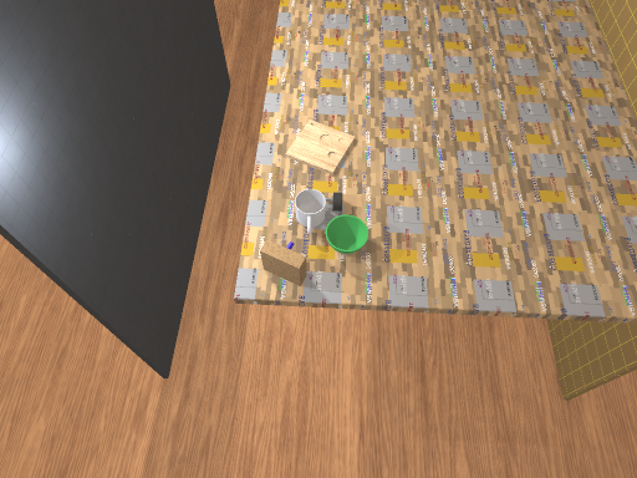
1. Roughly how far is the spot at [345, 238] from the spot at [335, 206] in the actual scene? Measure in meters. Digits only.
0.084
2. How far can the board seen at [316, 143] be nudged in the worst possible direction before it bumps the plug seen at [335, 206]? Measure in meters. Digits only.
0.074
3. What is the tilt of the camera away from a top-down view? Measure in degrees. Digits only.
31
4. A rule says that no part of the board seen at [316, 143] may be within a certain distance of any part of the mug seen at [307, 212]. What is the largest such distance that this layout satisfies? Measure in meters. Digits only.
0.101
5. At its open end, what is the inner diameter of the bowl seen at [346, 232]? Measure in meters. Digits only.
0.092
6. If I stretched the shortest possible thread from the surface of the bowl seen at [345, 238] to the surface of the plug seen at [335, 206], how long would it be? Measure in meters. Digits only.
0.045
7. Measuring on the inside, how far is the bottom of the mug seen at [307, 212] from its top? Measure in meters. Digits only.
0.052
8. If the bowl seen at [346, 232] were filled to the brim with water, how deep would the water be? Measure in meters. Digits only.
0.050
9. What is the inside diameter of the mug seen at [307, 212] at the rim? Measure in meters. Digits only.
0.070
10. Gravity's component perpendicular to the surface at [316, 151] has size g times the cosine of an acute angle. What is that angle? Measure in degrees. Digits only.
0
